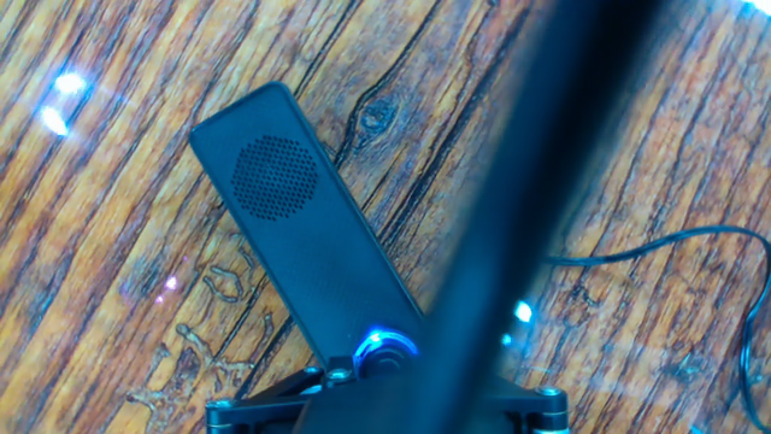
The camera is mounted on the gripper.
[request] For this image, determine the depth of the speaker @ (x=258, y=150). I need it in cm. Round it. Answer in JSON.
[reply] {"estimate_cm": 28}
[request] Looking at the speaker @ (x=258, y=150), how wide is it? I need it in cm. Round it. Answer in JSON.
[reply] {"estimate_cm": 6}
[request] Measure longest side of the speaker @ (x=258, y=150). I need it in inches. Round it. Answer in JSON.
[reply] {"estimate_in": 5}
